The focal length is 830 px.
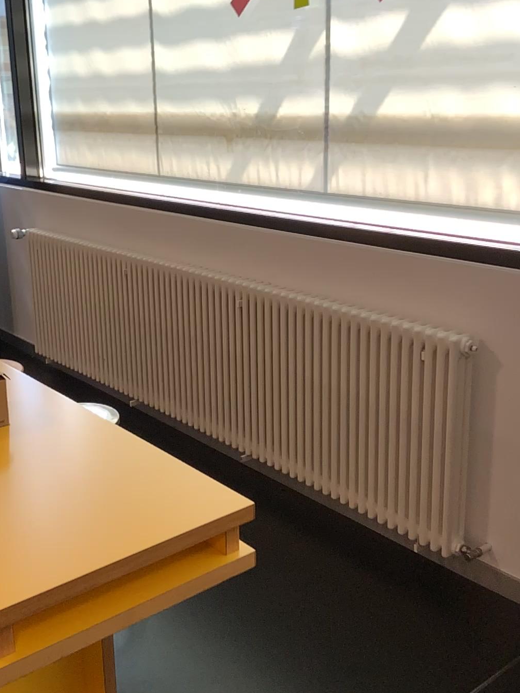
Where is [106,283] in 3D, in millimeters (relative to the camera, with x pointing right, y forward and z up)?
(-769, 4110, 316)

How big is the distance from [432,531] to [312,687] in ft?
2.41

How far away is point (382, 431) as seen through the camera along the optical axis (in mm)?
2878

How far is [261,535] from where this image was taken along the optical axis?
3.08 m

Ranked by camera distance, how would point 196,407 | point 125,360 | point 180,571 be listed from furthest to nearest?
point 125,360, point 196,407, point 180,571

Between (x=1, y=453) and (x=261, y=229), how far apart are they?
187 cm

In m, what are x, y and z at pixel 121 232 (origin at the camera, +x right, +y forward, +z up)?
(-0.69, 4.07, 0.56)

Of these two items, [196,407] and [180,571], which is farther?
[196,407]

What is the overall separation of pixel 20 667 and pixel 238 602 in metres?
1.19

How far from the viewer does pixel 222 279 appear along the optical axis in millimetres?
3417

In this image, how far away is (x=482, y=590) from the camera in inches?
108

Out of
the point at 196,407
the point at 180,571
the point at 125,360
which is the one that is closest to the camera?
the point at 180,571

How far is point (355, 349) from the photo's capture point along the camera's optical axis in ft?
9.51

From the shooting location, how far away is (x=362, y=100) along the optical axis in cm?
303

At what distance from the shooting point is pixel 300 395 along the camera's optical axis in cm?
316

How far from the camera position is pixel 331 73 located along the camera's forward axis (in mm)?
3076

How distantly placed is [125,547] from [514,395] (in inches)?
62.4

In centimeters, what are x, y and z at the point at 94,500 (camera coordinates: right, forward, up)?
(-29, 147, -27)

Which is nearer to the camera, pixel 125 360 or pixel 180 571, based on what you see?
pixel 180 571

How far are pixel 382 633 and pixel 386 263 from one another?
118 centimetres

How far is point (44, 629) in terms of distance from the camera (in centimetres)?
127

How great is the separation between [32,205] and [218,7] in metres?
1.78
